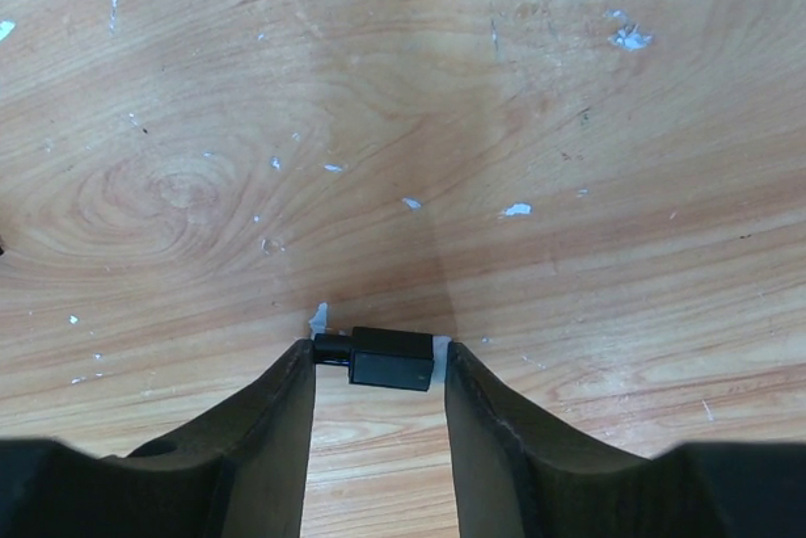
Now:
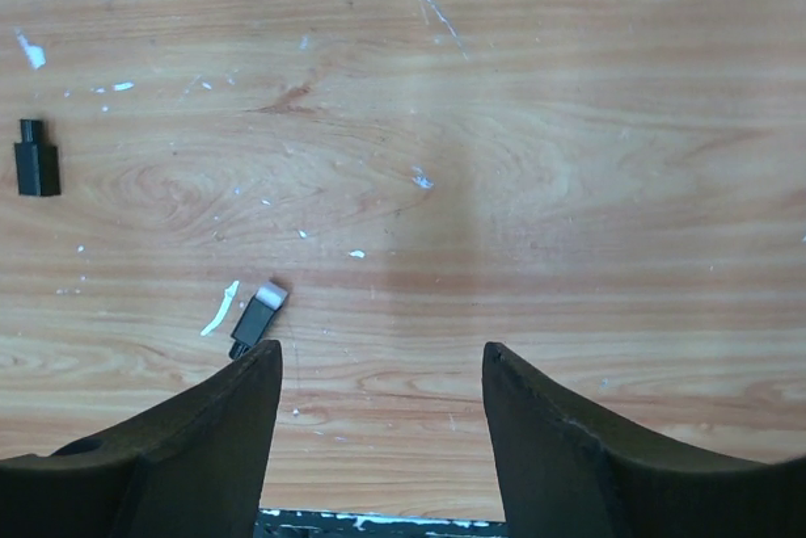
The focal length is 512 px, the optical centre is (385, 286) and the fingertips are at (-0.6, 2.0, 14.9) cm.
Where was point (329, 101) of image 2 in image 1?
out of view
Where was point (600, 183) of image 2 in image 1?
out of view
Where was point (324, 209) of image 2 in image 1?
[442, 148]
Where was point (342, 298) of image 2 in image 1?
[503, 286]
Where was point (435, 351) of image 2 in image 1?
[674, 323]
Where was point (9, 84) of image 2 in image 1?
out of view
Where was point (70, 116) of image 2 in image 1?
out of view
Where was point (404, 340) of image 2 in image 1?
[617, 321]
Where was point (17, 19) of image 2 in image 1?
out of view
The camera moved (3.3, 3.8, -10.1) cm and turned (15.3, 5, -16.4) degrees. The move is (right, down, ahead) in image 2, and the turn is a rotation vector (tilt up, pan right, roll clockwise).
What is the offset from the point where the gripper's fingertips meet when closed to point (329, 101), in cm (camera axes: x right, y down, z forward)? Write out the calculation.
Same point in image 1: out of view, so can't triangulate
Depth by eye: about 21.3 cm
Right of the camera = (x - centre x) * depth / focal length = (329 - 385) * 21.3 / 512 = -2.3 cm
Down from the camera = (y - centre y) * depth / focal length = (101 - 286) * 21.3 / 512 = -7.7 cm
From the fingertips = (right, down, depth) - fingertips = (-2.3, -7.7, 21.3) - (-0.6, 2.0, 14.9) = (-1.7, -9.7, 6.4) cm
Would the fingertips close on that exact spot? no
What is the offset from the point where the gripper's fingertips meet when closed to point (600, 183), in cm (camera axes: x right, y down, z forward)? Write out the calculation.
Same point in image 1: out of view, so can't triangulate
Depth by eye: about 21.1 cm
Right of the camera: about 9.0 cm
Down from the camera: about -4.3 cm
From the fingertips = (right, down, depth) - fingertips = (9.0, -4.3, 21.1) - (-0.6, 2.0, 14.9) = (9.6, -6.3, 6.2) cm
Would the fingertips close on that exact spot? no
